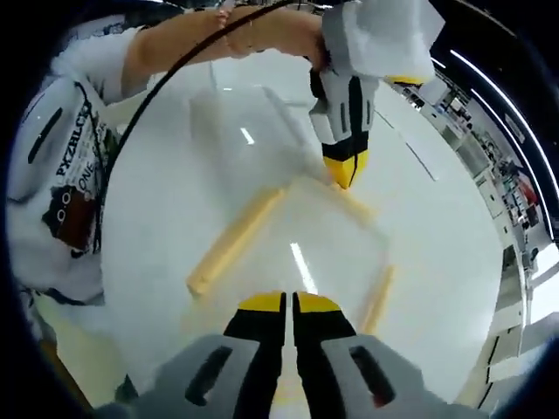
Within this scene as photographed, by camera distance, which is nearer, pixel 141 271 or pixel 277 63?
pixel 141 271

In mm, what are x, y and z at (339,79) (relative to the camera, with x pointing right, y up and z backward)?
(39, 102, -111)

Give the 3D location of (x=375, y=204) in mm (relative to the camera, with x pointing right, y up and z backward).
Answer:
(110, 10, -216)

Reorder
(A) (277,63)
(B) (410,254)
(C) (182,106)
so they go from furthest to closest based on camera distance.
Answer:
(A) (277,63)
(C) (182,106)
(B) (410,254)

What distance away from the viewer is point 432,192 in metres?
0.289

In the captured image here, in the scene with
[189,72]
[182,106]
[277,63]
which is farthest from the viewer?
[277,63]

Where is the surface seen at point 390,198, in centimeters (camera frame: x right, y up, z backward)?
(14.5, 2.0, -23.2)

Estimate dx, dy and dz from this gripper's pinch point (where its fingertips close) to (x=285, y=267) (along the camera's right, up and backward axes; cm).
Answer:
(-1.4, 1.0, -2.1)

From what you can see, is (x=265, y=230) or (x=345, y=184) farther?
(x=345, y=184)

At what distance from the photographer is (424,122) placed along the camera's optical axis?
0.616 meters

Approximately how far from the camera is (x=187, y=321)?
104 millimetres

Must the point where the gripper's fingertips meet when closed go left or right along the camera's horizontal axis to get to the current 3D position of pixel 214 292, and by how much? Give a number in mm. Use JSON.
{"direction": "left", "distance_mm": 68}

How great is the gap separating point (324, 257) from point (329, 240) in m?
0.019

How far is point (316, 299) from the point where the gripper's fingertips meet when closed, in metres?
0.037

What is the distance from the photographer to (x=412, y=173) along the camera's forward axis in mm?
294

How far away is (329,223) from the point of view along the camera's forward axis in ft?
0.598

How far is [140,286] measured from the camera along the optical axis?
103 mm

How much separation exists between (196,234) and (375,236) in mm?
183

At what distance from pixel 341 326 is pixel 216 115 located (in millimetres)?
277

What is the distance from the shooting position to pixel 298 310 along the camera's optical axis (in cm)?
8.4

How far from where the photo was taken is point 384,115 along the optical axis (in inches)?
16.30

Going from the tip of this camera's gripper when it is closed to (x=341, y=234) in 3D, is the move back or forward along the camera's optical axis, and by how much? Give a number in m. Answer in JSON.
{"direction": "forward", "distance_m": 0.052}

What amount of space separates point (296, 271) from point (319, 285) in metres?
0.024

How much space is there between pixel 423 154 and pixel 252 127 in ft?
1.410

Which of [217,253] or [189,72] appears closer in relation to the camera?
[217,253]

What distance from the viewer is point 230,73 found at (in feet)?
1.044

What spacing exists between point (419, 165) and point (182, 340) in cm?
48.2
